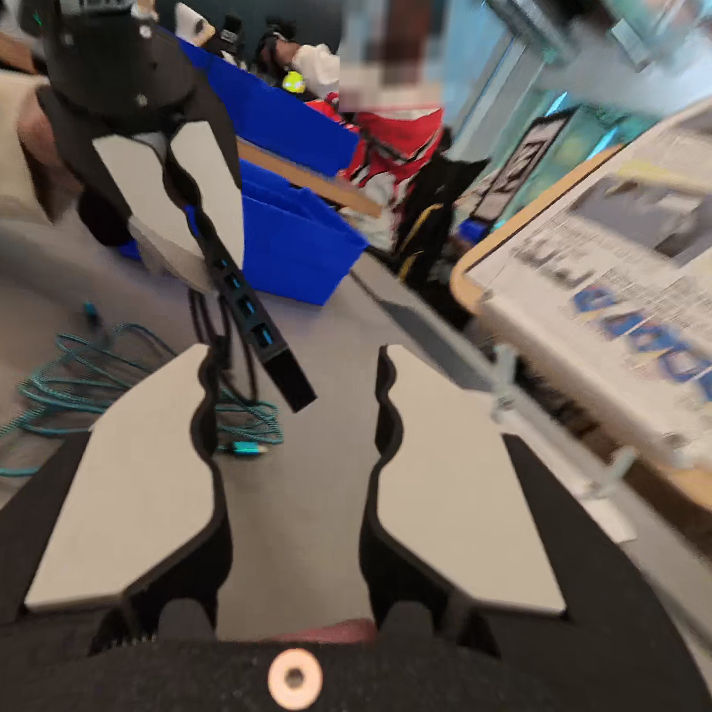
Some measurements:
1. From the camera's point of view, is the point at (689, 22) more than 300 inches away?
no
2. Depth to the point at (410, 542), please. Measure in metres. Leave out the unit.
0.069
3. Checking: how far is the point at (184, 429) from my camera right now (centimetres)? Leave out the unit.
8.7
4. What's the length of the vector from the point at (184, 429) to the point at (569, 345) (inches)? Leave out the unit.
15.3
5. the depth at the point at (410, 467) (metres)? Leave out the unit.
0.084
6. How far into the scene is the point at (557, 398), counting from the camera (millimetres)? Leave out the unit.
2705
